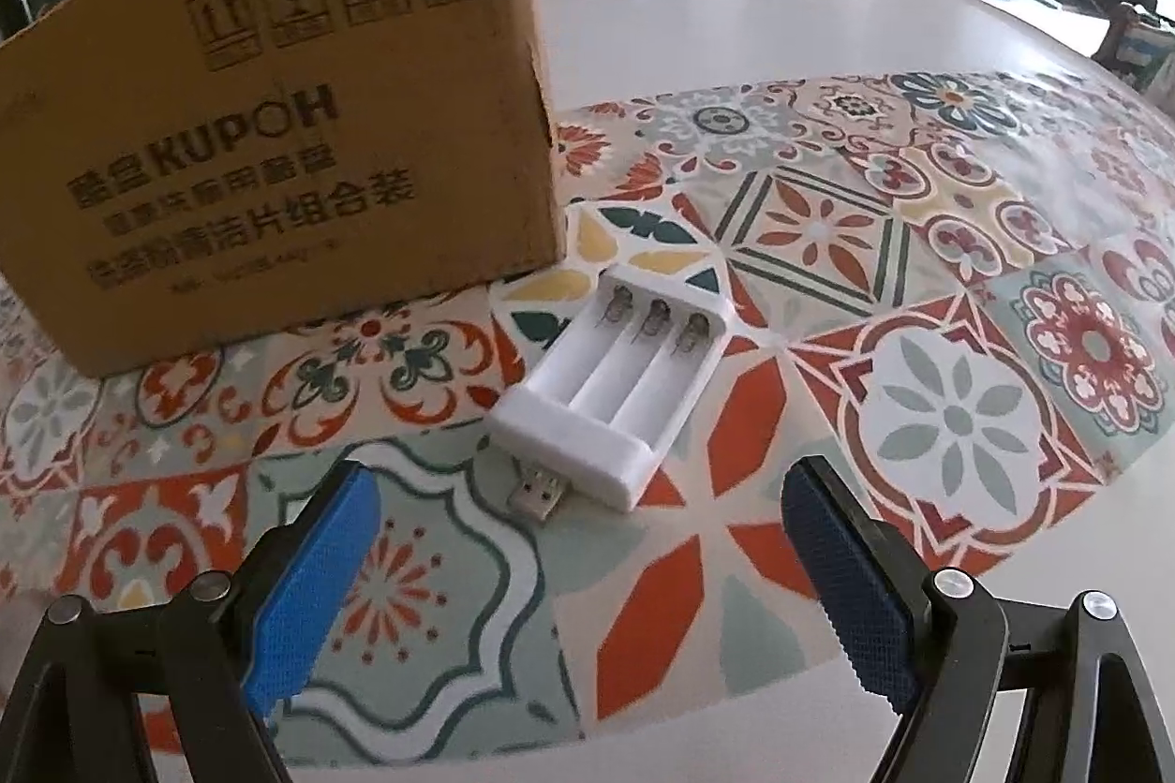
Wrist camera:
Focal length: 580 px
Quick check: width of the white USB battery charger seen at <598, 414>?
4.6 centimeters.
